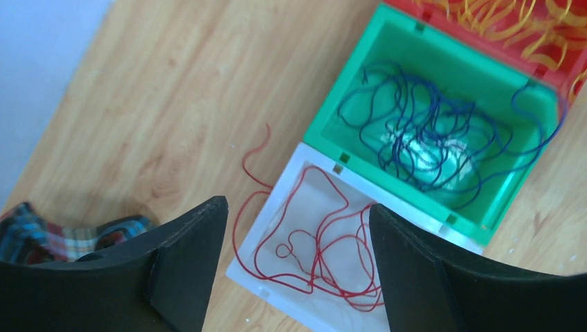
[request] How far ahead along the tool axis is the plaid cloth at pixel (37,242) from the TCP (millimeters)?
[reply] 46 millimeters
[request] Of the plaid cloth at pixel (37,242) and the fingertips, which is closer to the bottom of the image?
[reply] The plaid cloth at pixel (37,242)
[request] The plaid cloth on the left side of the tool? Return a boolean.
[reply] True
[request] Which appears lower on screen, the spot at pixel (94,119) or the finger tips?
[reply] The finger tips
